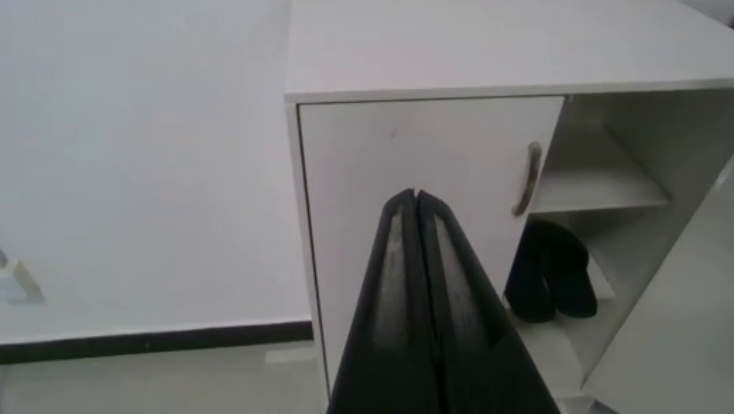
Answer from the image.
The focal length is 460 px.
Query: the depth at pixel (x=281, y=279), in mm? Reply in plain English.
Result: Pixel (x=281, y=279) has a depth from the camera of 897mm.
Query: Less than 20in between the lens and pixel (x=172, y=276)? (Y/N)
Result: N.
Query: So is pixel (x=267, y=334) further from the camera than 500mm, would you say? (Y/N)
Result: Y.
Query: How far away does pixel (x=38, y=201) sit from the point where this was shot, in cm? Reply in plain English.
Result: The camera is separated from pixel (x=38, y=201) by 72.5cm.
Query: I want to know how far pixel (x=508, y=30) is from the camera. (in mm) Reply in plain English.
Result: The z-distance from the camera to pixel (x=508, y=30) is 477mm.
